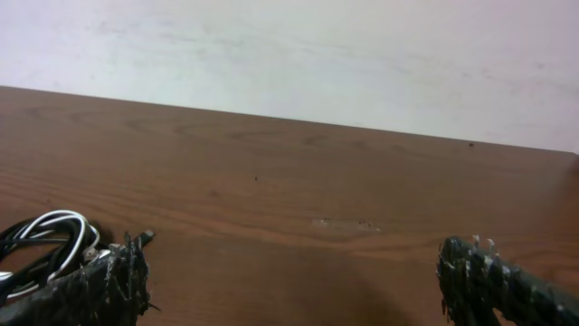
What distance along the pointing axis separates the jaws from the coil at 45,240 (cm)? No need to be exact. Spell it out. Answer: Sixteen centimetres
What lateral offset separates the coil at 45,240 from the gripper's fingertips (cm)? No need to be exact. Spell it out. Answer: Left twenty-four centimetres
